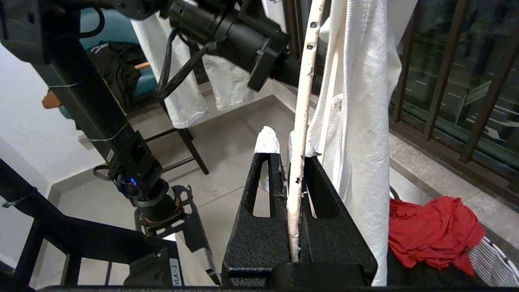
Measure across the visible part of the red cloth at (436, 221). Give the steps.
Actual span ~ 16.7 cm
Endpoints: (431, 266), (439, 197)
Span in the image = sqrt((439 - 431)**2 + (266 - 197)**2) = 69 px
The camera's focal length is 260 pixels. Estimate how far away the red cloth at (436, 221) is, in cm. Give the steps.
Depth = focal length * actual span / span in the image = 260 * 16.7 / 69 = 62.9 cm
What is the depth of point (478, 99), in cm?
69.7
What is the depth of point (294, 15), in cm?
149.4
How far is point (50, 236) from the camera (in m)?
0.241
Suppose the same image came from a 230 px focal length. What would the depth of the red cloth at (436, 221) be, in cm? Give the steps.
Depth = focal length * actual span / span in the image = 230 * 16.7 / 69 = 55.7 cm
